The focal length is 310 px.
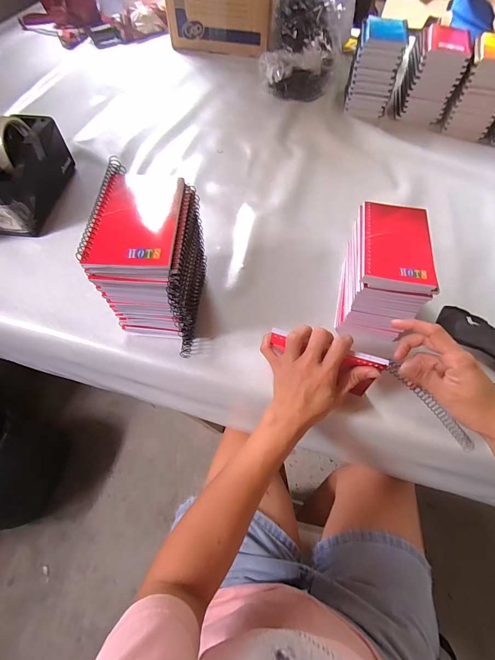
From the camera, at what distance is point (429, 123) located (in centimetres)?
70.3

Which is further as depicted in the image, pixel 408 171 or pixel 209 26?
pixel 209 26

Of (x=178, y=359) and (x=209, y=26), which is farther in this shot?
(x=209, y=26)

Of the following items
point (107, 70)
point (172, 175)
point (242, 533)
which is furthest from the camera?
point (107, 70)

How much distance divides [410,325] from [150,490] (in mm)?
1010

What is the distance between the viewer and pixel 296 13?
662mm

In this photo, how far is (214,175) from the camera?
604 millimetres

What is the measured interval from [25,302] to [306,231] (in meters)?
0.45

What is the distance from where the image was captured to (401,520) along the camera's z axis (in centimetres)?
49.3

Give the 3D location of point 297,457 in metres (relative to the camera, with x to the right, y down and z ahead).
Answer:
(0.176, 0.448, 1.077)

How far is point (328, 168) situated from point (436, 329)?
0.45 m

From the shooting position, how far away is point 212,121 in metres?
0.69

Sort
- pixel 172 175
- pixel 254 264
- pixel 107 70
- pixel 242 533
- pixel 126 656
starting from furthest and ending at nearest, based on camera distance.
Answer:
pixel 107 70
pixel 172 175
pixel 254 264
pixel 242 533
pixel 126 656

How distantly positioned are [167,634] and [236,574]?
210 mm

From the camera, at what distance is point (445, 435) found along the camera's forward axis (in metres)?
0.37

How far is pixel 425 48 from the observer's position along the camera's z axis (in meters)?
0.62

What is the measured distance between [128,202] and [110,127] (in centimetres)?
50.1

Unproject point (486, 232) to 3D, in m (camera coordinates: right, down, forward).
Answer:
(0.420, -0.171, 0.540)

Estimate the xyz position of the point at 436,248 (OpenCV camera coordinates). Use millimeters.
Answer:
(316, -137, 515)

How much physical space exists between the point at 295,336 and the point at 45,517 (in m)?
1.07

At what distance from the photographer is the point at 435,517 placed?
971 mm

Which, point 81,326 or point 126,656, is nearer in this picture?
point 126,656

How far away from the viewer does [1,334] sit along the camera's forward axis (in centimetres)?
46.7
